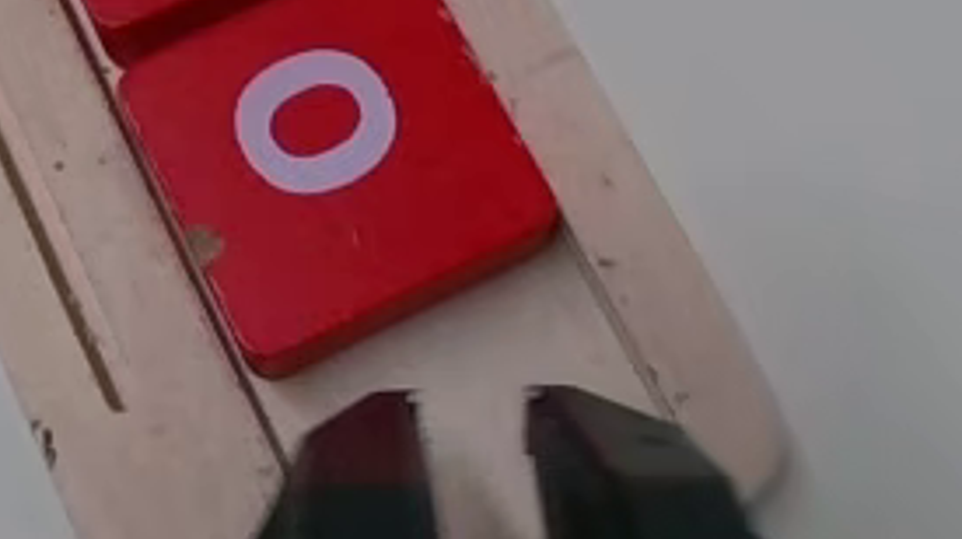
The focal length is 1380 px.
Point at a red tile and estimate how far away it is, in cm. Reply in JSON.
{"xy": [341, 166], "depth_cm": 12.3}
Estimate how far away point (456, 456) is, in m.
0.120
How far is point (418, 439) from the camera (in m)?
0.089
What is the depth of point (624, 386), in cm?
12.1
